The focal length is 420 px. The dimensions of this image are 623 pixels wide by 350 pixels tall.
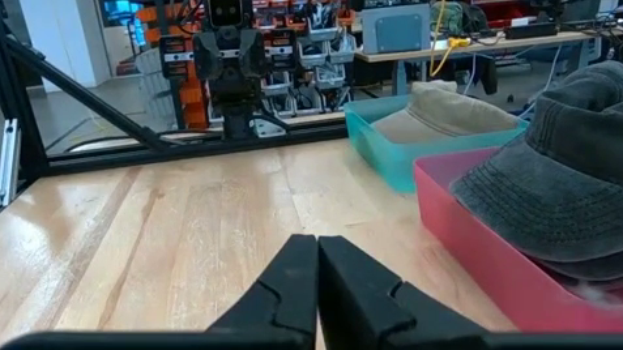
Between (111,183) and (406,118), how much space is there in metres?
0.47

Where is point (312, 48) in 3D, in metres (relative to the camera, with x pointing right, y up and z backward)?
(0.002, 0.631, -2.145)

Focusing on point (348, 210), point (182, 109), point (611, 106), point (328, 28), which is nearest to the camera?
point (611, 106)

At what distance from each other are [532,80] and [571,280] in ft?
12.20

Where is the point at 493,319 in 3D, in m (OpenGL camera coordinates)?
(0.137, -0.109, -0.335)

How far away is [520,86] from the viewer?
11.639ft

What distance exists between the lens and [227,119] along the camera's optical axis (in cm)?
73.3

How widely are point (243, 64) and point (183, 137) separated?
293 mm

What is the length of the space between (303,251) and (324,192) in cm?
47.6

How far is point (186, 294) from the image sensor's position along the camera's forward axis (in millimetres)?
382

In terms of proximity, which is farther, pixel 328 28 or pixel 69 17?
pixel 69 17

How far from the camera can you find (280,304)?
6.7 cm

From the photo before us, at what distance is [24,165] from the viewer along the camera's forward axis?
26.55 inches

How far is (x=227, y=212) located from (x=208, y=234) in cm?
5.7

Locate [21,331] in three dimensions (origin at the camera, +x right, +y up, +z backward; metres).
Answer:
(-0.250, -0.135, -0.345)

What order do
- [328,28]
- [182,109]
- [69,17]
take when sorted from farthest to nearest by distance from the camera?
1. [69,17]
2. [182,109]
3. [328,28]

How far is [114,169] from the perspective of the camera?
72.2 centimetres

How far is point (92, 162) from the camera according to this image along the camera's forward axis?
0.71 meters

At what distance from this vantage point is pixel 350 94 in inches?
89.55

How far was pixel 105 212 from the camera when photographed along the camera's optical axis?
0.56 m

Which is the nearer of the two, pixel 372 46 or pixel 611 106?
pixel 611 106

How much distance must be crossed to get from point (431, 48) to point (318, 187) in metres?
1.73

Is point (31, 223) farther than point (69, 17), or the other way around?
point (69, 17)
